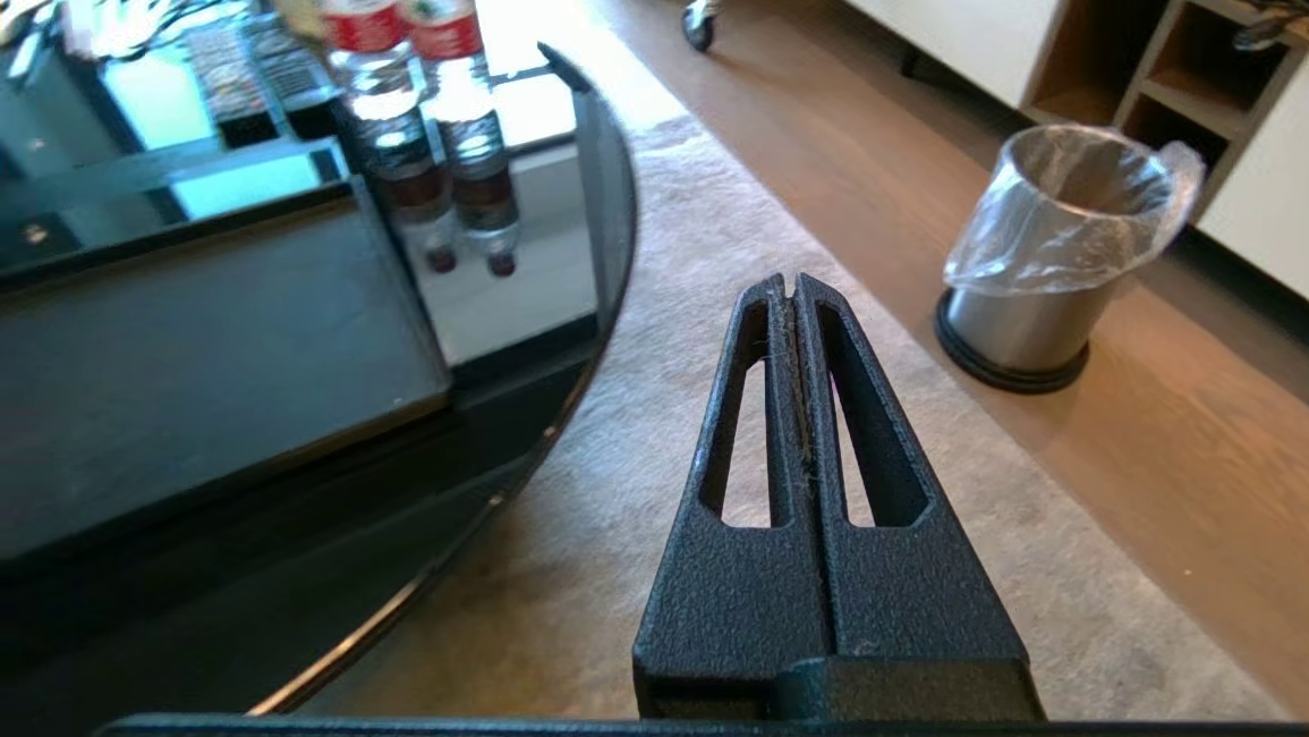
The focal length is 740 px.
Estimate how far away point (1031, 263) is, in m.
0.871
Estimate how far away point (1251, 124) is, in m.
1.018
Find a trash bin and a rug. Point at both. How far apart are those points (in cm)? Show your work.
Trash bin: at (1039, 247), depth ≈ 86.3 cm
Rug: at (506, 647), depth ≈ 77.6 cm
Offset in the image plane ≈ 73.9 cm
Depth offset = 86.3 - 77.6 = 8.7 cm
Distance = √(offset in the image plane² + depth offset²) = √(73.9² + 8.7²) = 74.4 cm
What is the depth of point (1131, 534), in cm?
90.3
